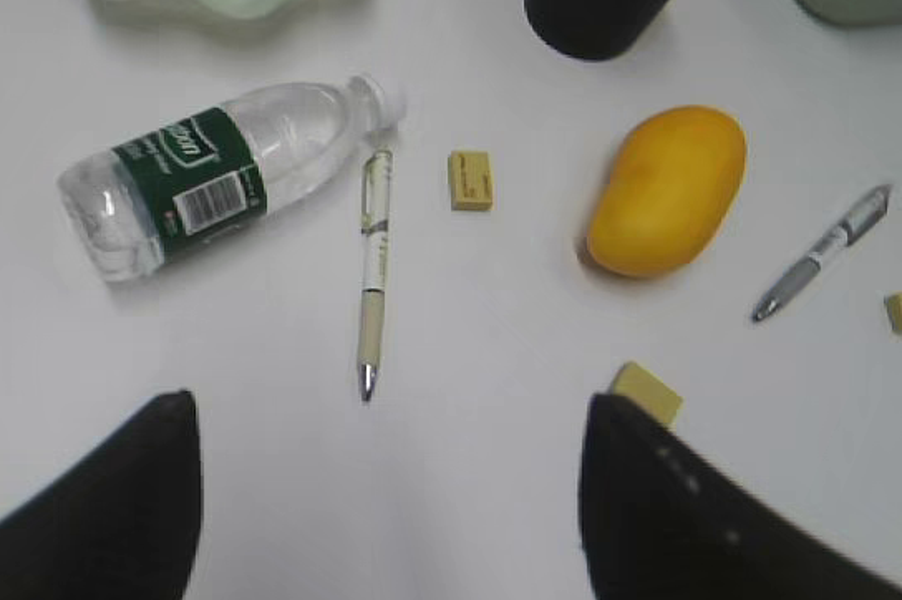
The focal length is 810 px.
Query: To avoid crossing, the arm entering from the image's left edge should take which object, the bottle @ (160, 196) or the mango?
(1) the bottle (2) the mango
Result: (1)
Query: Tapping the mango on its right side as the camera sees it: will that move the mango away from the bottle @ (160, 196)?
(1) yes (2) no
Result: (2)
